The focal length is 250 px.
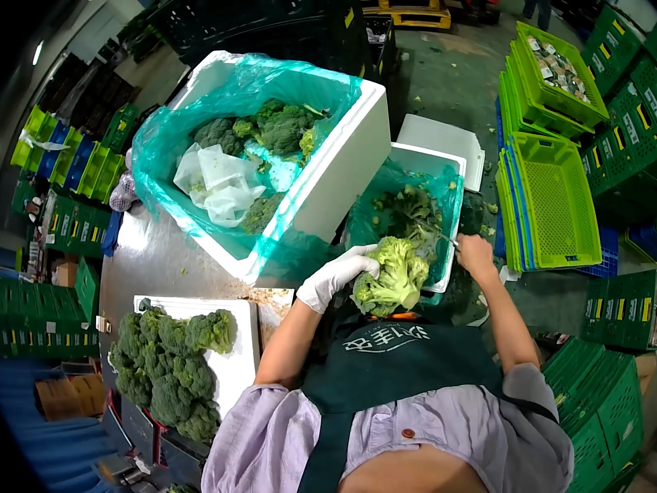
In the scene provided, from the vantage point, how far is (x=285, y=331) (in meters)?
0.38

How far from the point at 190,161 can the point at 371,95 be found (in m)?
0.45

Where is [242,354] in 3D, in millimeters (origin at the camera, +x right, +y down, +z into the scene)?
(-224, 269, 572)

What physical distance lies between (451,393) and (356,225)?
744 mm

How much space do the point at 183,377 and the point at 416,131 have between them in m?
1.56

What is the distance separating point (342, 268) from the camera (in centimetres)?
38.2

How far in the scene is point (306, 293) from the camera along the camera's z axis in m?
0.39

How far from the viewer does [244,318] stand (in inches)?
22.73

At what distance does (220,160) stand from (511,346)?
2.266ft

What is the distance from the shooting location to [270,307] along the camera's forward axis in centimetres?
59.8

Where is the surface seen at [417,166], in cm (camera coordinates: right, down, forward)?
(39.2, -36.4, 104.4)

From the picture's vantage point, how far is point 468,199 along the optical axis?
1.22m

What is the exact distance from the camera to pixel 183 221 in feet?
1.39

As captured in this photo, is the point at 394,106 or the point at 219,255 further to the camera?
the point at 394,106

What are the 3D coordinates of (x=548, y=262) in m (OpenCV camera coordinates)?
(0.803, 0.054, 0.663)

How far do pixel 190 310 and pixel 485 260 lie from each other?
73.9cm

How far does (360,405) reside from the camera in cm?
22.2

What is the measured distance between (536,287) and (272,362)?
1.37m

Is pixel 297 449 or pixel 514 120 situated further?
pixel 514 120

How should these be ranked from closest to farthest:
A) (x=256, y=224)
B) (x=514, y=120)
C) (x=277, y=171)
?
(x=256, y=224) → (x=277, y=171) → (x=514, y=120)

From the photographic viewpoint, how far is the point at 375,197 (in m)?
1.06

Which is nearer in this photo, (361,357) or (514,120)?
(361,357)

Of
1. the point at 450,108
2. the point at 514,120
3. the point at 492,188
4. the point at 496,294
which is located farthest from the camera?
the point at 450,108
